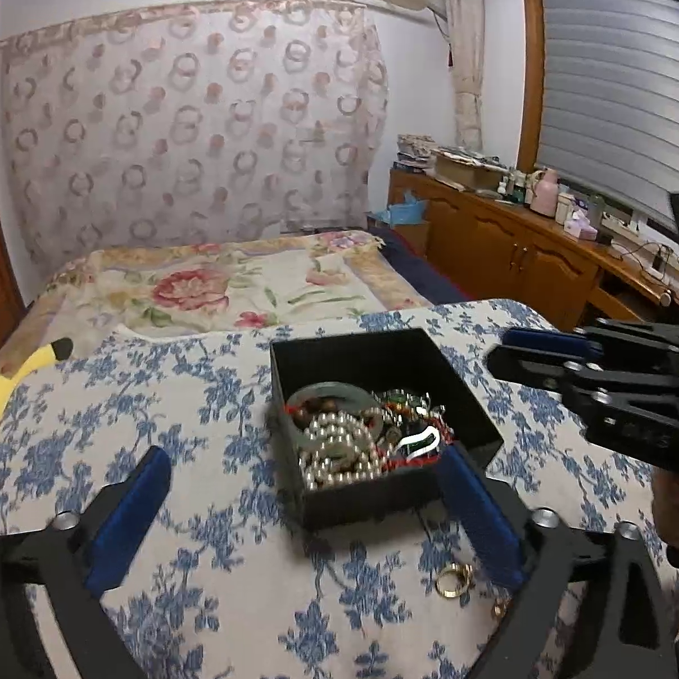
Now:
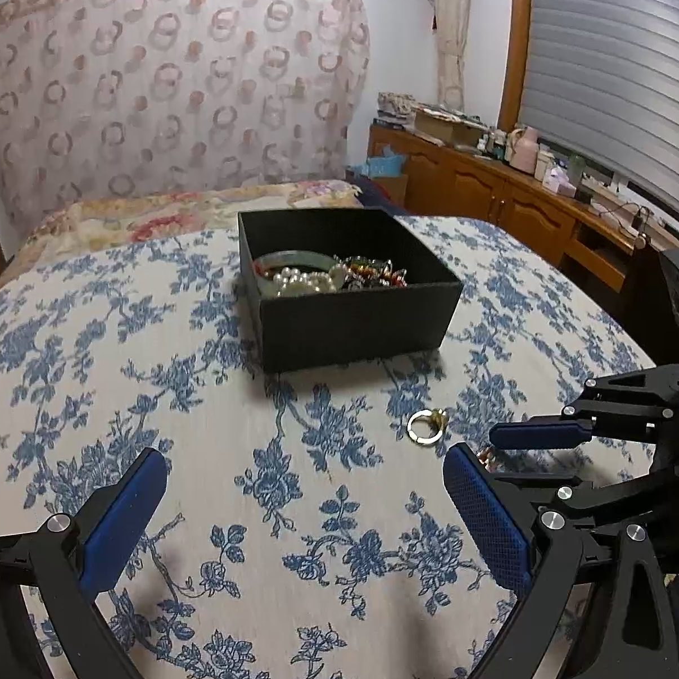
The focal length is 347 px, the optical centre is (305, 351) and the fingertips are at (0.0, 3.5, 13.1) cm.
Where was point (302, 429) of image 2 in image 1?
[340, 589]
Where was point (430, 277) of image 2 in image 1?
[469, 424]
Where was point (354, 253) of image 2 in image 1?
[391, 385]
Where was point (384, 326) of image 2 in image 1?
[421, 489]
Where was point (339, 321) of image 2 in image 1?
[375, 489]
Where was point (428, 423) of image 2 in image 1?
[455, 576]
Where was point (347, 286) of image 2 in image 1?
[384, 433]
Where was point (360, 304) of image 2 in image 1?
[397, 479]
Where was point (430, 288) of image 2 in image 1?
[470, 453]
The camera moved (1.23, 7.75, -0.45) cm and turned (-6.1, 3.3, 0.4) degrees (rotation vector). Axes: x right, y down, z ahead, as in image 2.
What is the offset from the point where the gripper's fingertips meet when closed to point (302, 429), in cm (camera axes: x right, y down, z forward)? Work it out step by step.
In image 1: (340, 589)
Lens distortion: too large to triangulate
Estimated depth: about 18.4 cm
Right of the camera = (x - centre x) * depth / focal length = (302 - 305) * 18.4 / 347 = -0.2 cm
Down from the camera = (y - centre y) * depth / focal length = (429 - 351) * 18.4 / 347 = 4.1 cm
Offset = (right, down, depth) - fingertips = (-0.2, 4.1, 18.4) - (0.0, 3.5, 13.1) = (-0.2, 0.6, 5.3) cm
Would the fingertips close on that exact spot? no
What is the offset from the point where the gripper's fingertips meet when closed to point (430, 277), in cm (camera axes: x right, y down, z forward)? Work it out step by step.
In image 1: (469, 424)
Lens distortion: too large to triangulate
Estimated depth: about 23.0 cm
Right of the camera: about 8.9 cm
Down from the camera: about -5.3 cm
Offset = (right, down, depth) - fingertips = (8.9, -5.3, 23.0) - (0.0, 3.5, 13.1) = (8.9, -8.8, 9.9) cm
Would the fingertips close on that exact spot? no
